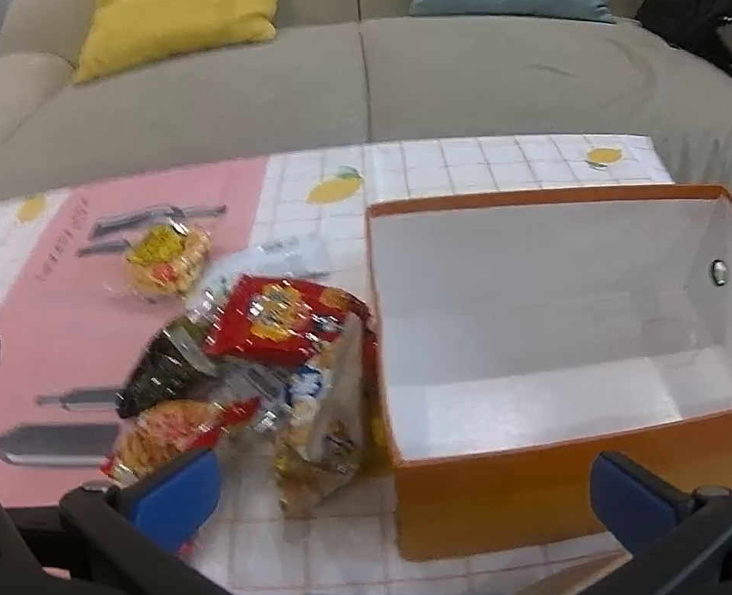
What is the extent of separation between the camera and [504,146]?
69.0 cm

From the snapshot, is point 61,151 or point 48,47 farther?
point 48,47

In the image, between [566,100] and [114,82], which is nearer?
[566,100]

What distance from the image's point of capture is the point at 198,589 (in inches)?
2.42

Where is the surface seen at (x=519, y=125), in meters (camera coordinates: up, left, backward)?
(0.235, -0.205, -0.737)

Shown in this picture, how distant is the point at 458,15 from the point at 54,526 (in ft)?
4.09

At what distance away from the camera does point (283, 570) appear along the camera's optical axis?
1.060 ft

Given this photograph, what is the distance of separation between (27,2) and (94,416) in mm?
1341

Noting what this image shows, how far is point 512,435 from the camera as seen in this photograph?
384 millimetres

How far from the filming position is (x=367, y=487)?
1.189ft

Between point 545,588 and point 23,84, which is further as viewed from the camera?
point 23,84

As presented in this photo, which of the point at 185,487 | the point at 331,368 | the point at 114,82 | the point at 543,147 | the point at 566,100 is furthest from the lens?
the point at 114,82

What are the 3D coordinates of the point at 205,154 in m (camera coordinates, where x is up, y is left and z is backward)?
(0.197, 0.222, -0.755)

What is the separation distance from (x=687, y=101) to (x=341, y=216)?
1.989ft

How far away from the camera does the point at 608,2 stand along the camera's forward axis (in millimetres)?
1122

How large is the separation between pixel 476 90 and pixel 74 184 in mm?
605

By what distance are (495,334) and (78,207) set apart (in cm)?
55.0

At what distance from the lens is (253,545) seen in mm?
337

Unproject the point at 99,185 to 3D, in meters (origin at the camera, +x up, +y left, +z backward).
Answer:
(0.153, 0.365, -0.717)

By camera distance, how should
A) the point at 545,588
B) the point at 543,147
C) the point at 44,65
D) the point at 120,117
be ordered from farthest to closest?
the point at 44,65, the point at 120,117, the point at 543,147, the point at 545,588

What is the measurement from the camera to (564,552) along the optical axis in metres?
0.31

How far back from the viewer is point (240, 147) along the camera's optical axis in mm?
758

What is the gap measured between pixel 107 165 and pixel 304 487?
626 millimetres
